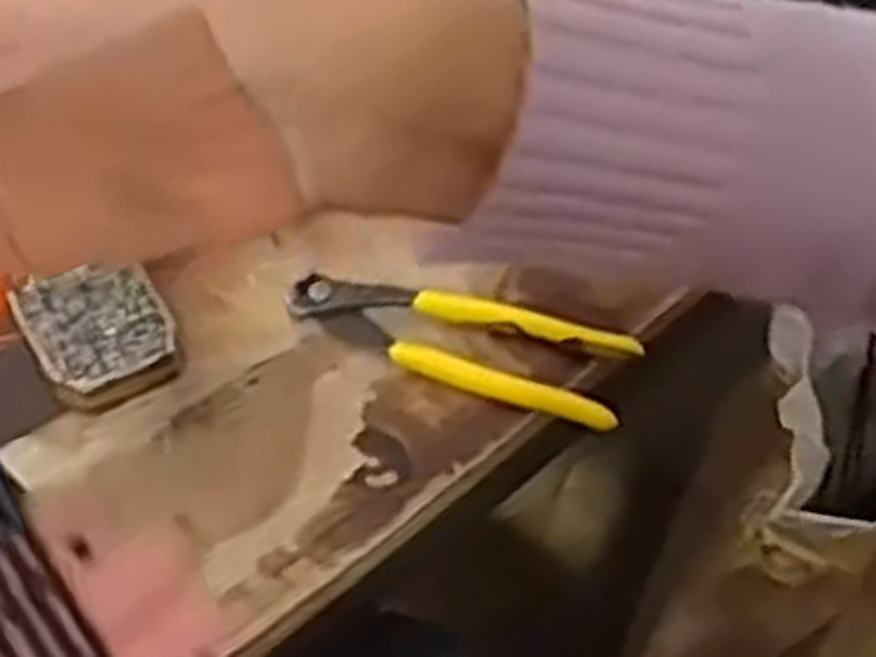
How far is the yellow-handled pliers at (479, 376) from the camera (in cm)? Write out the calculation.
Edge pixels: (293, 317), (612, 410)
True size across the line of sight: about 15.7 cm
Size in pixels = sqrt((612 - 293)^2 + (410 - 317)^2) = 332 px
Focal length: about 1290 px
Distance = focal length * true size / size in pixels = 1290 * 15.7 / 332 = 61.0 cm
